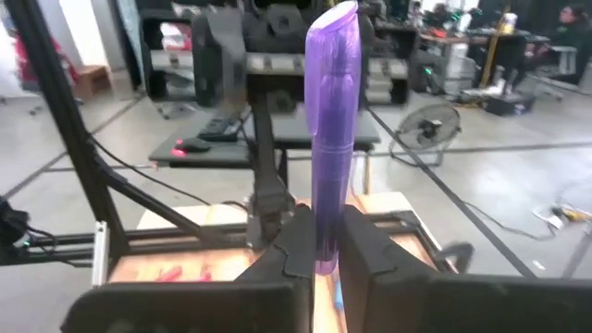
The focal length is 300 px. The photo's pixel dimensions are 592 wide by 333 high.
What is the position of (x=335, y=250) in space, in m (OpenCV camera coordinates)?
(0.014, 0.026, 0.096)

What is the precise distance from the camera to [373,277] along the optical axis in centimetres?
6.2

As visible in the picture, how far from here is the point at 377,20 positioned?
0.658ft

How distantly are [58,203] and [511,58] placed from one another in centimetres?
545.0

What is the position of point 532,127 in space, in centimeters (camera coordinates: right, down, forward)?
(295.5, -52.1, 365.3)

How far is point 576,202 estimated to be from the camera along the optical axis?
2.319 metres

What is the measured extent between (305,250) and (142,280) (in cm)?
70.0

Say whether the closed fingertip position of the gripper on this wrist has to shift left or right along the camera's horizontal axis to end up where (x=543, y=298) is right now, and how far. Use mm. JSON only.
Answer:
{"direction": "right", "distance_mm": 20}

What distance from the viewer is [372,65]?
0.201 m

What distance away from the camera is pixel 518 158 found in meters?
2.966

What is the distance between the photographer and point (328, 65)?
79 mm

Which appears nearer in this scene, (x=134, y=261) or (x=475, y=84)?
(x=134, y=261)

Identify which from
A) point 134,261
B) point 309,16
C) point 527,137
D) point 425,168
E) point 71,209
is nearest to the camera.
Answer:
point 309,16

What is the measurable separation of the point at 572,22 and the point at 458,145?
103.59 inches

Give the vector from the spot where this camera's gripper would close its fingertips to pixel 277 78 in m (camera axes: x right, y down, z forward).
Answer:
(-0.021, -0.081, 0.095)

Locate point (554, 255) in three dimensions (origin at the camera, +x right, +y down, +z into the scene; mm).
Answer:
(1633, 538, 1848)

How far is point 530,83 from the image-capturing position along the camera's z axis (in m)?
4.484

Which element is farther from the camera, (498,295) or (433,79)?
(433,79)

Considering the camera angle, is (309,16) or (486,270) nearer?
(309,16)

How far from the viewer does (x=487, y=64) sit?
4219 millimetres

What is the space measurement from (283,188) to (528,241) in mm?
2081

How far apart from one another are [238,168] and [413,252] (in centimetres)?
60.5

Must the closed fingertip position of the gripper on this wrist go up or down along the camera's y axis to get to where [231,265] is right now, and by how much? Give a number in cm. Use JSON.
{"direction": "down", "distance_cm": 20.0}

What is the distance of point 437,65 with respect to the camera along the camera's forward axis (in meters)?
4.920

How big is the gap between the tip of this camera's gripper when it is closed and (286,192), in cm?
57.9

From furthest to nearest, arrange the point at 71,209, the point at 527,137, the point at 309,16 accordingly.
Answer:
the point at 527,137, the point at 71,209, the point at 309,16

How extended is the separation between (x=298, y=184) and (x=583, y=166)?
105.69 inches
